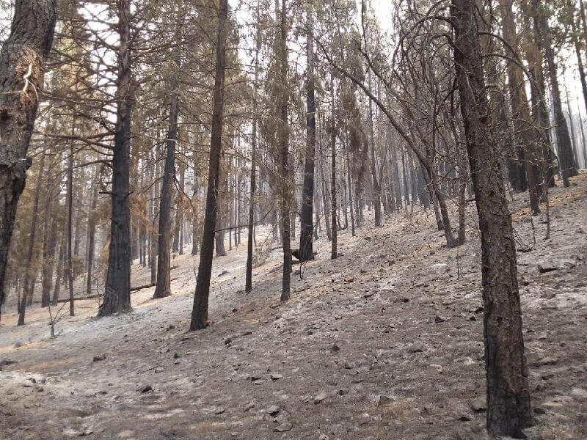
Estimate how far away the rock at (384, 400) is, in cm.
374.4
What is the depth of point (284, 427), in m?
3.674
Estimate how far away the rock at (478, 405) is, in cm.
318.0
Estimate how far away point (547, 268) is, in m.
5.922
